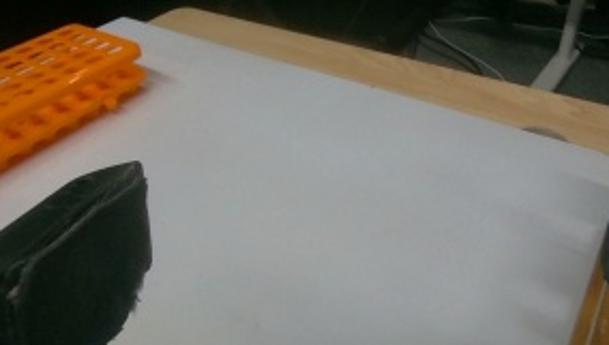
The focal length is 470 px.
Prompt: What's the camera depth reading for point [380, 196]?
Response: around 12.8 inches

Prompt: What is the distance between the camera and point [558, 71]?
Response: around 58.8 inches

Prompt: How far is point [37, 238] from where the picture was taken?
Response: around 2.5 inches

Prompt: How much distance separates the camera from point [296, 281]?
Response: around 11.0 inches

Prompt: Less than 20 inches between the lens and point [307, 253]? True or false?
Response: true

Prompt: Distance of point [517, 16] from the lens?
Response: around 74.5 inches

Prompt: Need depth of point [106, 230] from the camera.
Response: around 2.9 inches

